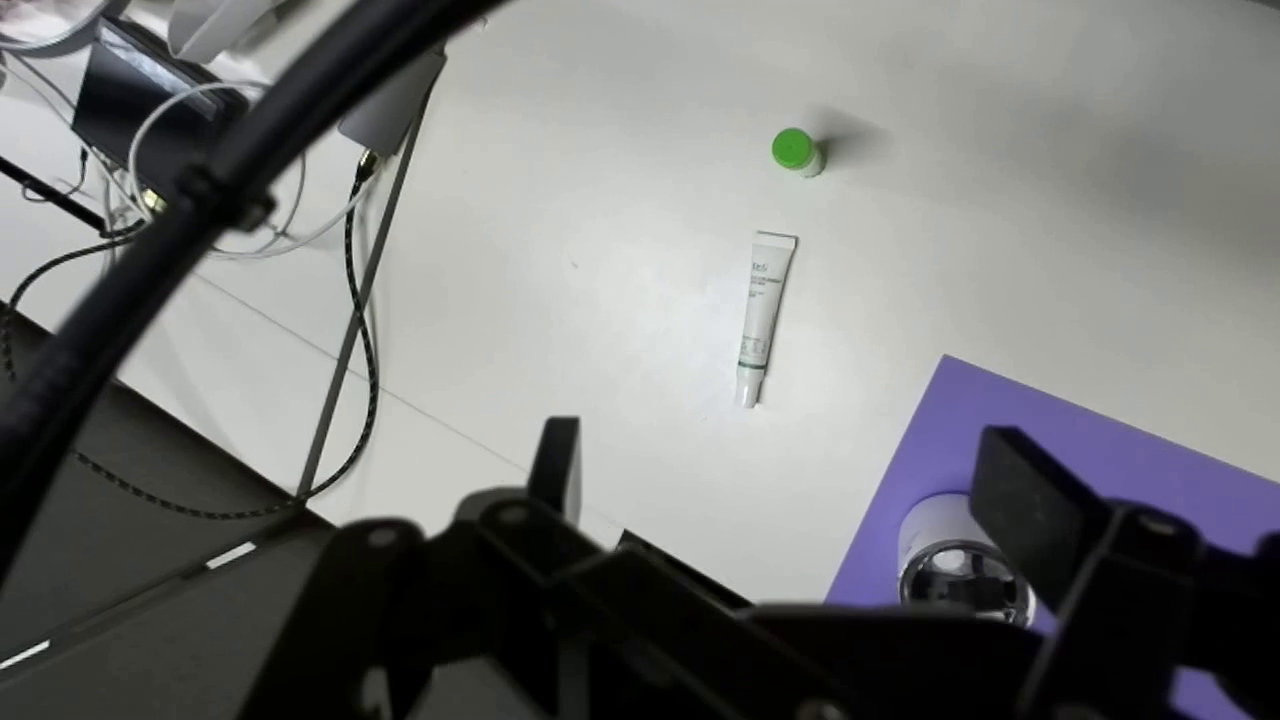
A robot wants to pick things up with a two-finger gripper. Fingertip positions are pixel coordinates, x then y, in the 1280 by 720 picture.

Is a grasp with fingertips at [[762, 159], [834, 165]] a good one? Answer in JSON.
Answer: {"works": true}

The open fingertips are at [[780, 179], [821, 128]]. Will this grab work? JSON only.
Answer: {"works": true}

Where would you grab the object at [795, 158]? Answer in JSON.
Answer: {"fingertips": [[778, 181], [819, 123]]}

